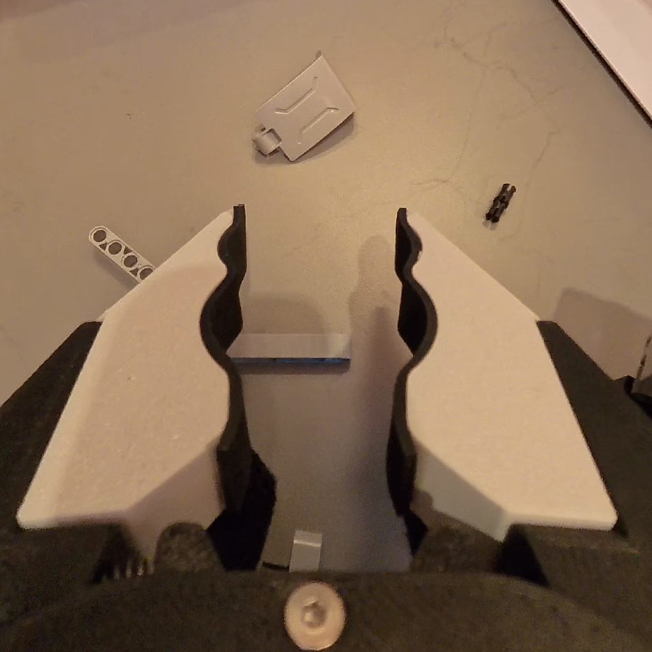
pixel (479,649) range from camera	52 mm
pixel (306,374) behind pixel (170,602) (depth)	119 mm
nearer to lens (pixel (95,136) / pixel (229,581))	pixel (229,581)
Euclidean pixel (334,418)–pixel (229,581)	114 mm
